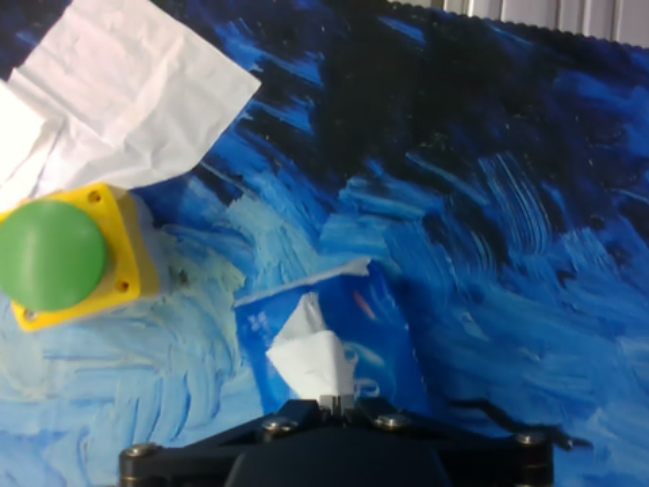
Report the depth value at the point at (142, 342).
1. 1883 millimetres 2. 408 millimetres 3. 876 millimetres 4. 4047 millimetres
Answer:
2
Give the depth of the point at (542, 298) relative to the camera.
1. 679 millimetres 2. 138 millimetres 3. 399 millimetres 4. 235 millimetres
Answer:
3
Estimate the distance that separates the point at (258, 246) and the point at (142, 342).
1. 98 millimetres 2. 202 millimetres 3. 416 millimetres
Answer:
1
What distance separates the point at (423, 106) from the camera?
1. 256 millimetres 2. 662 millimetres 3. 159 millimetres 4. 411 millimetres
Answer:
4
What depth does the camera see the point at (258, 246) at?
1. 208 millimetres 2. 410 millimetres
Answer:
2
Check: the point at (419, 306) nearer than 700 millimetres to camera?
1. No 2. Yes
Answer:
2
